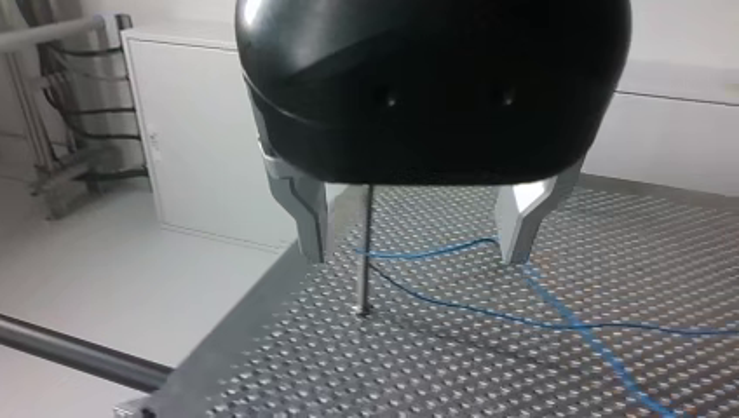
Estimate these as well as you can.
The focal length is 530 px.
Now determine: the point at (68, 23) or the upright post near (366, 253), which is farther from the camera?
The point at (68, 23) lies farther out.
